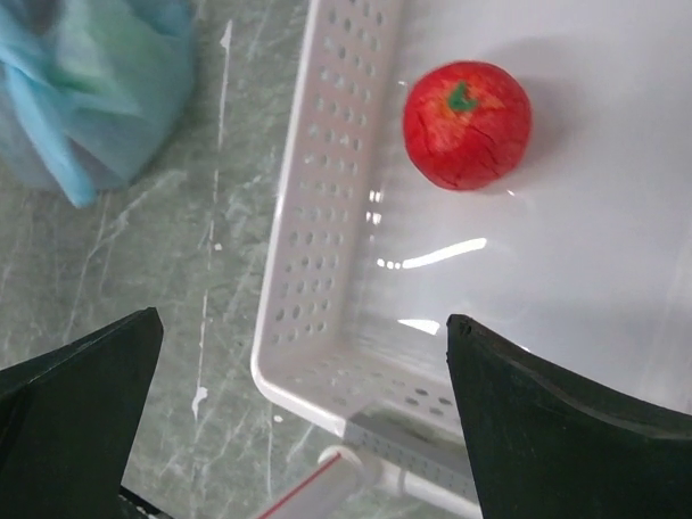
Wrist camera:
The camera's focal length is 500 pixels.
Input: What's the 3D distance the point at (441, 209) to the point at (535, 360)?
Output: 0.205 meters
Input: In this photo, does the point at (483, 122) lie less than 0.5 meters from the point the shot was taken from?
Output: yes
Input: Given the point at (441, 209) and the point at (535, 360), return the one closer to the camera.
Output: the point at (535, 360)
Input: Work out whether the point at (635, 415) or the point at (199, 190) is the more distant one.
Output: the point at (199, 190)
